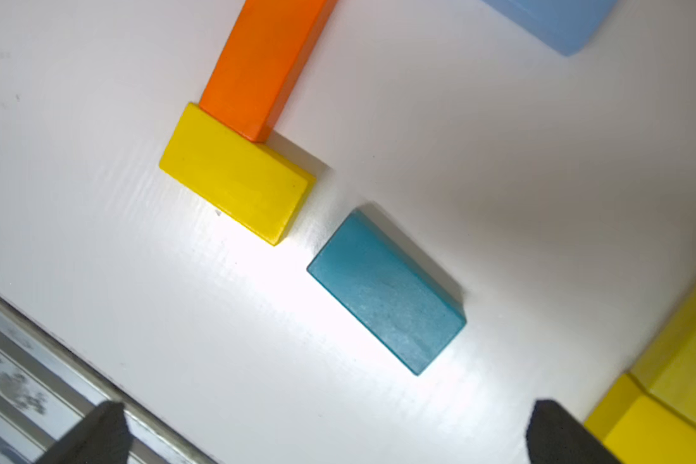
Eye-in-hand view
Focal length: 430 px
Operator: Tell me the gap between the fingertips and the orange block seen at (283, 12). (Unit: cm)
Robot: approx. 13.7 centimeters
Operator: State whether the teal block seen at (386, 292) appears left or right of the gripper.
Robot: right
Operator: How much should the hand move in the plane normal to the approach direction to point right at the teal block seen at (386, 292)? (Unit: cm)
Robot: 2.6 centimeters right, 2.0 centimeters down
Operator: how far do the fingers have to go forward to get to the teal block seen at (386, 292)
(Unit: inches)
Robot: approx. 2.8 inches
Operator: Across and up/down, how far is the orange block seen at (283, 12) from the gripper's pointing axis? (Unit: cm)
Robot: 1.5 centimeters left, 7.2 centimeters up
